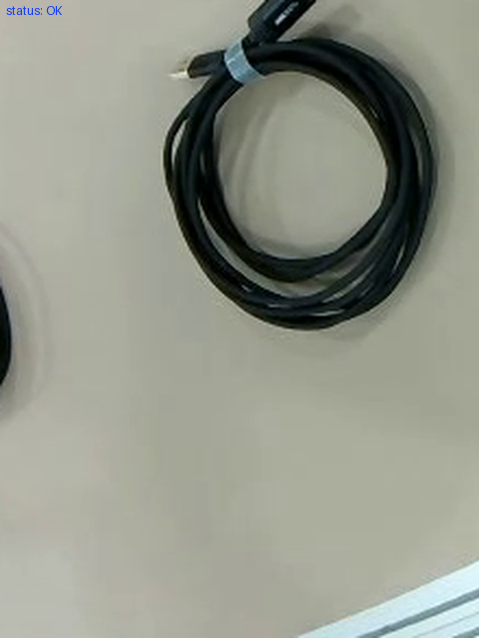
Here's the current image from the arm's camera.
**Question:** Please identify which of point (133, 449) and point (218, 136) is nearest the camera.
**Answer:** Point (218, 136).

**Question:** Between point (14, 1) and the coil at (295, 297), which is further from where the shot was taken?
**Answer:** Point (14, 1).

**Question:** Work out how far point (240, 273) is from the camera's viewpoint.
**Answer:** 15.9 inches.

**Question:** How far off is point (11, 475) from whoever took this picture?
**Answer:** 22.0 inches.

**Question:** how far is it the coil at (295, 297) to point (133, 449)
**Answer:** 6.3 inches.

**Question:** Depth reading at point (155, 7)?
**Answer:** 15.7 inches.

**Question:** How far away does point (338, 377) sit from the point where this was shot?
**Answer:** 15.4 inches.

